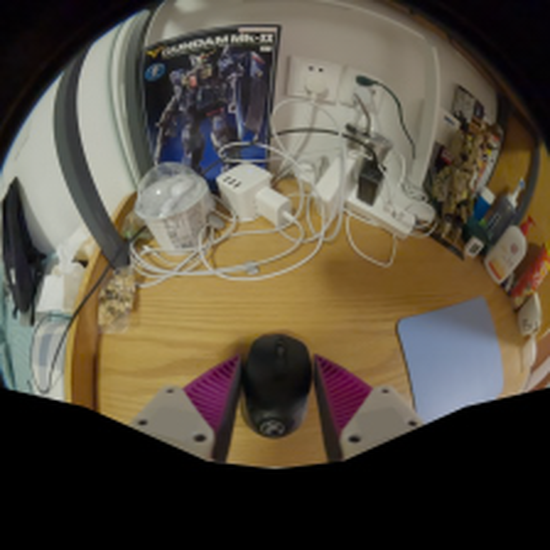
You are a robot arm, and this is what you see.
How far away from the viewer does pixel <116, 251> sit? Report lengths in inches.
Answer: Pixel <116, 251> sits about 8.9 inches away.
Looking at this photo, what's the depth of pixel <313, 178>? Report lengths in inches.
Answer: Maybe 13.9 inches.
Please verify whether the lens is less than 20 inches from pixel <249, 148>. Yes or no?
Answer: Yes.
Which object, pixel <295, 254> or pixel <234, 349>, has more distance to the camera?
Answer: Pixel <295, 254> lies farther out.
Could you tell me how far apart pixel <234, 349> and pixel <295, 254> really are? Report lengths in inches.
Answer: That's roughly 5.7 inches.
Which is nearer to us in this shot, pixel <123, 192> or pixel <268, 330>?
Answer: Pixel <268, 330> is nearer.
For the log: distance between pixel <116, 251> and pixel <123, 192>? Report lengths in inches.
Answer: About 9.0 inches.
